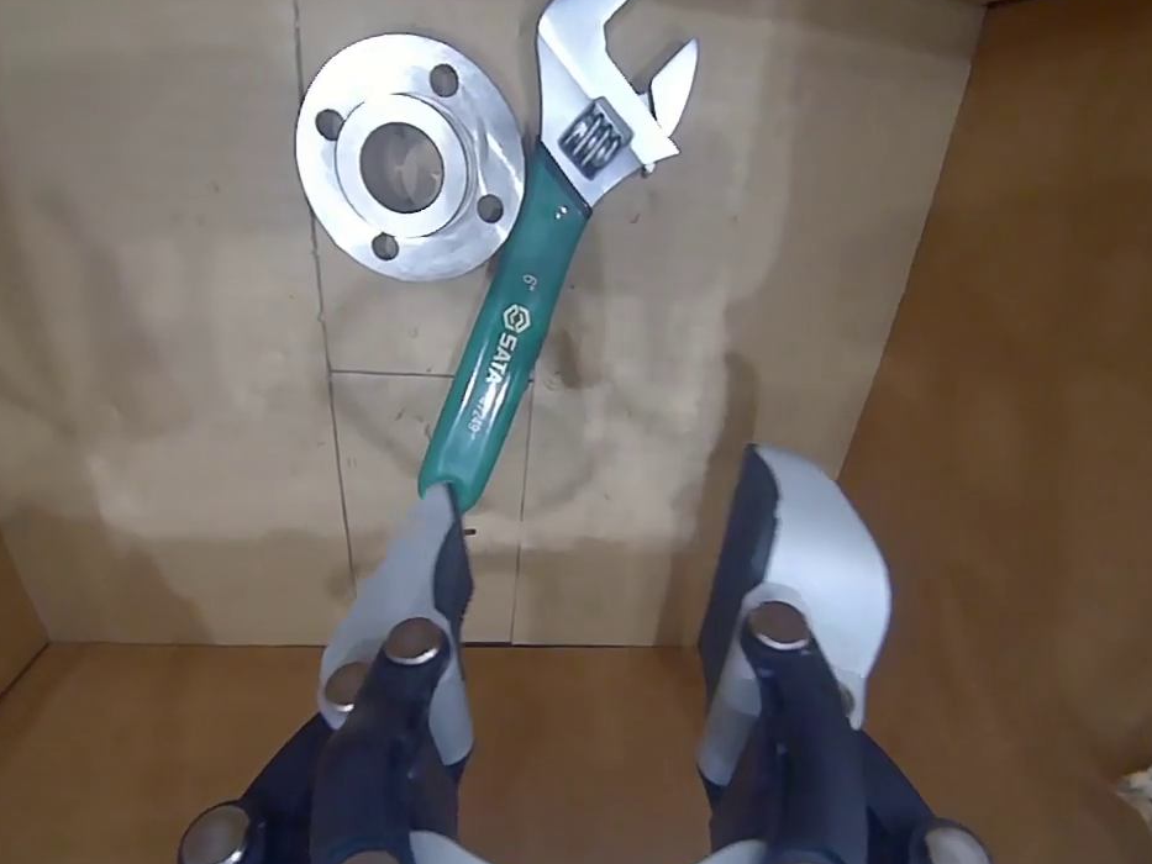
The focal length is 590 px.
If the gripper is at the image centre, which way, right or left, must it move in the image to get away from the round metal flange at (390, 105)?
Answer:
right
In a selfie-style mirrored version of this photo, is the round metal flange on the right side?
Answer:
yes
